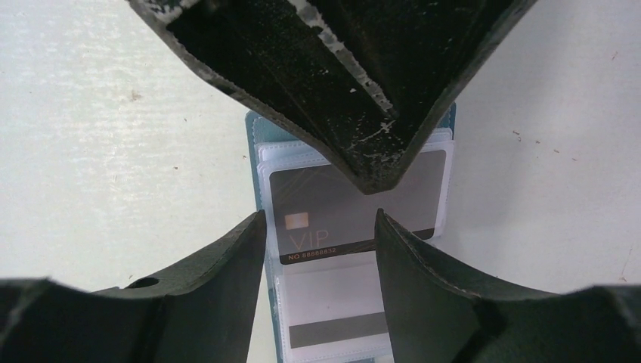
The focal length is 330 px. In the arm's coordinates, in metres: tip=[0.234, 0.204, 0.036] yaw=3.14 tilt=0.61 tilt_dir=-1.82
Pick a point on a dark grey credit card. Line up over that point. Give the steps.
Dark grey credit card: at (323, 212)
Where the gripper would land: (316, 209)
Offset right in the picture ≈ 0.004 m
Offset up in the picture ≈ -0.001 m
Picture right, in the arm's axes = (cos(yaw), sin(yaw)) = (cos(3.14), sin(3.14)) = (-1.000, 0.002)
Picture up, in the arm's axes = (-sin(yaw), cos(yaw)) = (-0.002, -1.000)
Move = offset right × picture right + offset up × picture up = 0.004 × (-1.000, 0.002) + (-0.001) × (-0.002, -1.000) = (-0.004, 0.001) m
Target = tip + move = (0.234, 0.204) + (-0.004, 0.001) = (0.230, 0.205) m
Length of the move = √((-0.004)² + 0.001²) = 0.004 m
Lined up before the move (within 0.02 m)? 0.004 < 0.02, so yes
